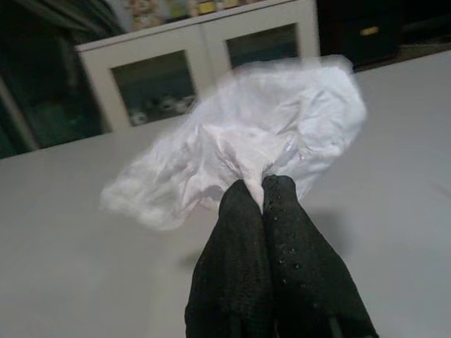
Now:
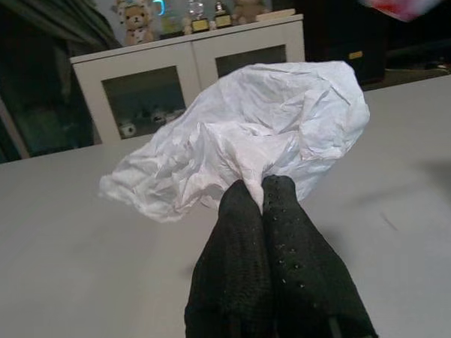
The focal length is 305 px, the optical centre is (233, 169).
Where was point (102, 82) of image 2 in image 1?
[111, 69]
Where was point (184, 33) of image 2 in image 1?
[190, 16]
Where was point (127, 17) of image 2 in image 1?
[132, 2]
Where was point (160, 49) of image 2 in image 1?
[168, 33]
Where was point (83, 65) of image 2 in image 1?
[90, 53]
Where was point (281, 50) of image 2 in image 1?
[293, 29]
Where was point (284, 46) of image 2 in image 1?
[295, 24]
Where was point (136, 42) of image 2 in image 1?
[142, 27]
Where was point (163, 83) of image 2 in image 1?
[173, 69]
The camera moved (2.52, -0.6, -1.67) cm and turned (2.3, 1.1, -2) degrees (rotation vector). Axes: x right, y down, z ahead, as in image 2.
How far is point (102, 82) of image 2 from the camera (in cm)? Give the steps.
Same point in image 1: (111, 69)
Lens distortion: small
With the camera's turn undone = (111, 69) rotated by (-2.3, -1.1, 2) degrees = (109, 77)
Shift in x = 109 - 102 = 7 px, too small to triangulate
Estimated depth ≈ 89.0 cm
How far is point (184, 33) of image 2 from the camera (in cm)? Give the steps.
Same point in image 1: (190, 16)
Lens distortion: small
With the camera's turn undone = (190, 16) rotated by (-2.3, -1.1, 2) degrees = (190, 29)
Shift in x = 190 - 184 = 6 px, too small to triangulate
Estimated depth ≈ 109.1 cm
